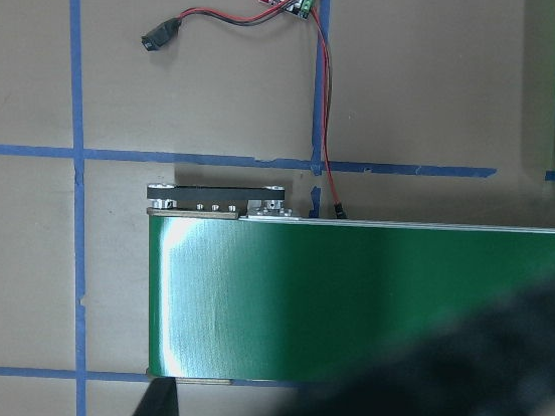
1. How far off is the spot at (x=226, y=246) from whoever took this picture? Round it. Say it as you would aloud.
Forty-one centimetres.
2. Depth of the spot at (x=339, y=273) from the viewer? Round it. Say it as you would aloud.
Forty-two centimetres.
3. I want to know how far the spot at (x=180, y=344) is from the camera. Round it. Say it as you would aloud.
Forty-two centimetres.
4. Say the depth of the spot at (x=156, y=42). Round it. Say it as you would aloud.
Forty-four centimetres.
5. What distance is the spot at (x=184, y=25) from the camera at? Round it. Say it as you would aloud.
Forty-six centimetres.
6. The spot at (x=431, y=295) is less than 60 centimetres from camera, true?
Yes.
